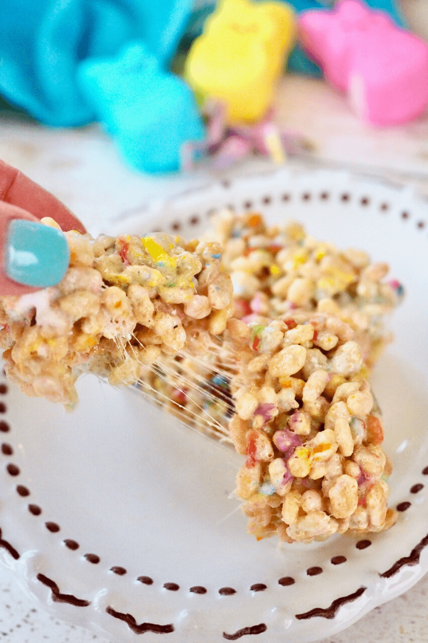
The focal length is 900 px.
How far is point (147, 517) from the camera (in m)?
0.25
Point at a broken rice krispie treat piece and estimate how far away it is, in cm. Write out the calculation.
Pixel: (306, 430)
Opposite edges: (285, 319), (328, 535)
Size in the image = sqrt((328 - 285)**2 + (535 - 319)**2) = 220 px
Actual size ~ 5.3 cm
Depth = focal length * actual size / size in the image = 900 * 5.3 / 220 = 21.7 cm
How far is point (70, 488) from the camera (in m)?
0.25
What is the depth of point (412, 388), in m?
0.27
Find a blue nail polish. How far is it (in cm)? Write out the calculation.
Pixel: (35, 253)
Opposite edges: (9, 223), (59, 281)
Size in the image = sqrt((59 - 9)**2 + (281 - 223)**2) = 77 px
Actual size ~ 1.5 cm
Depth = focal length * actual size / size in the image = 900 * 1.5 / 77 = 17.5 cm
